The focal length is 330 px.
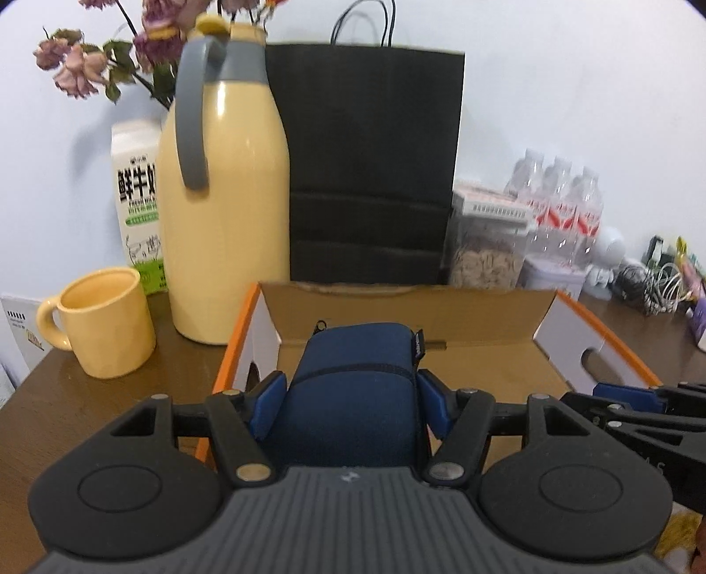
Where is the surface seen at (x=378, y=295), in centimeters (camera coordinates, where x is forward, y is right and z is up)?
(30.1, 2.5, 0.0)

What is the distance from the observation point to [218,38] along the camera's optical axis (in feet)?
0.668

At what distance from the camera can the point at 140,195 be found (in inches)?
13.02

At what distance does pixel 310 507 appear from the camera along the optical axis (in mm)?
49

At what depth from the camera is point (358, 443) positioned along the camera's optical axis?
10.1cm

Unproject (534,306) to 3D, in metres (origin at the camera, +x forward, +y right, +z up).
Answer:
(0.328, 0.205, -0.013)

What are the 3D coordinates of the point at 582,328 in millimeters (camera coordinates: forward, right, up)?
(277, 238, -34)

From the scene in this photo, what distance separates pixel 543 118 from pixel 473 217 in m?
0.274

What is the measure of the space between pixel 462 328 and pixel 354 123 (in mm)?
265

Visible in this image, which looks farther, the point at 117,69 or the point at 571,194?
the point at 571,194

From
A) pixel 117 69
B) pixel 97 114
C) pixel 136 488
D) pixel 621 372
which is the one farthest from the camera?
pixel 97 114

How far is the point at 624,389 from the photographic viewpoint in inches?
5.93

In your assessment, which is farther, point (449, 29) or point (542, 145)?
point (542, 145)

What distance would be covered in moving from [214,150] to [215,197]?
0.040m

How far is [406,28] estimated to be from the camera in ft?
1.225

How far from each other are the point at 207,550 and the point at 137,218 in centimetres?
41.2

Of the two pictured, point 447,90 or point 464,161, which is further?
point 464,161

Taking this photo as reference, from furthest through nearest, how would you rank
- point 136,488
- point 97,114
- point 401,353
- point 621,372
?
point 97,114, point 621,372, point 401,353, point 136,488

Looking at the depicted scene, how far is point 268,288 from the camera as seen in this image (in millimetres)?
287

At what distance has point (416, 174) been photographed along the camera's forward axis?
1.229 feet

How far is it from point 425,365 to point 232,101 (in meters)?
0.299

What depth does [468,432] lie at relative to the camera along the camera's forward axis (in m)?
0.074

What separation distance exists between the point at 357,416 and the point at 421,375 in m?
0.035
